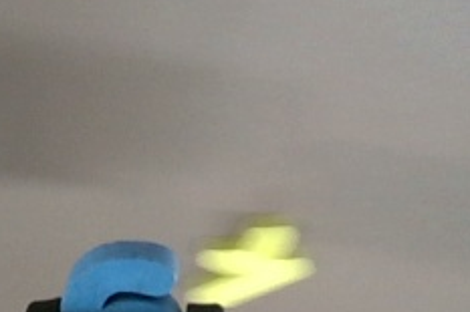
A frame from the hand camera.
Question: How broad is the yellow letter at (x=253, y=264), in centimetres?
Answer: 2.2

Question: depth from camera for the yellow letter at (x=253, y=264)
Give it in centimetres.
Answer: 25.1

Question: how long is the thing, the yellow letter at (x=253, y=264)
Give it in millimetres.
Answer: 39

